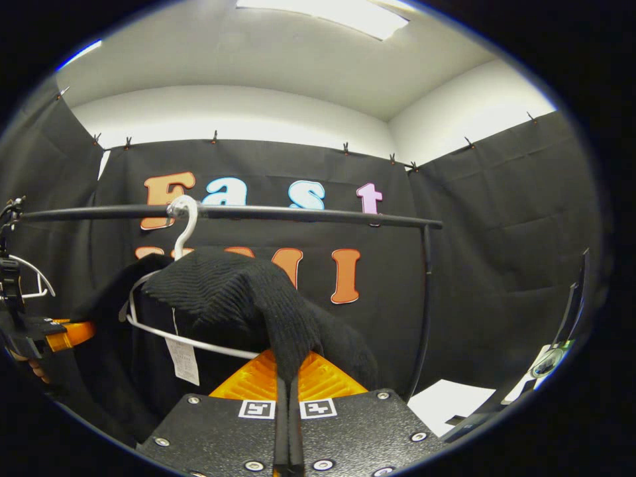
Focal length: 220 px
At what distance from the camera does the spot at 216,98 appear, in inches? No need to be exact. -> 70 inches
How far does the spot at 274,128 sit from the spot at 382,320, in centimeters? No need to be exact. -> 238 centimeters
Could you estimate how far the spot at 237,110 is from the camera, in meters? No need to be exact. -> 1.92 meters
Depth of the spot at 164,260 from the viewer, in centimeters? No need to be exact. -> 21 centimeters
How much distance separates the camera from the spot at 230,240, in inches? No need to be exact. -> 35 inches
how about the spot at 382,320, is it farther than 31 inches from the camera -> yes
